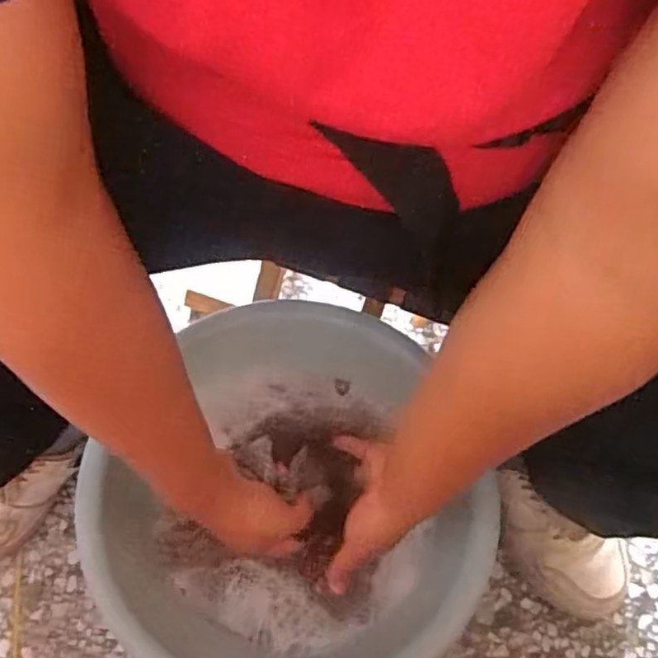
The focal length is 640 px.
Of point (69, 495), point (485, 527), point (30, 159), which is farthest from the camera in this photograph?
point (69, 495)

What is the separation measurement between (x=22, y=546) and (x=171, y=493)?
1.091 feet

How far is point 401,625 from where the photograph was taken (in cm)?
52.3

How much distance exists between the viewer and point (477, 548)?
521mm

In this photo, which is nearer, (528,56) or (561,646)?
(528,56)

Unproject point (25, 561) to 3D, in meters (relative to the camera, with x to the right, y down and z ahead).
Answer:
(-0.313, 0.240, 0.623)

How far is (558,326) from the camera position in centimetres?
31.0

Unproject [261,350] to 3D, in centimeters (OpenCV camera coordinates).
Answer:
(-6.7, 2.3, 63.8)

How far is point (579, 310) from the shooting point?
297 mm

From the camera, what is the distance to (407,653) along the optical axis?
0.491 meters

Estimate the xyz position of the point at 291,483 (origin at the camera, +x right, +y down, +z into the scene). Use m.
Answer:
(-0.031, 0.129, 0.521)

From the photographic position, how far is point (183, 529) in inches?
23.41

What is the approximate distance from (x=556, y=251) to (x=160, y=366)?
0.727ft

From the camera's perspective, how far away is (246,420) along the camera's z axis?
2.055 feet

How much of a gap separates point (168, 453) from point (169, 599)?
0.858 ft

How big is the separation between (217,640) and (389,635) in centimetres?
16.6

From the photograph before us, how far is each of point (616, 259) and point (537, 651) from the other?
49.1 centimetres

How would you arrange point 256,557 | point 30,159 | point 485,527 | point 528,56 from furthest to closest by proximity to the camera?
1. point 256,557
2. point 485,527
3. point 30,159
4. point 528,56

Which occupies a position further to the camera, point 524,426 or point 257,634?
point 257,634

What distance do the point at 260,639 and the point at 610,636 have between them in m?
0.345

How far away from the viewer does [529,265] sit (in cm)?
31.7

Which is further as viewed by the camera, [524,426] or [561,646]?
[561,646]

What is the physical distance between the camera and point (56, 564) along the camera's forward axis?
24.49 inches
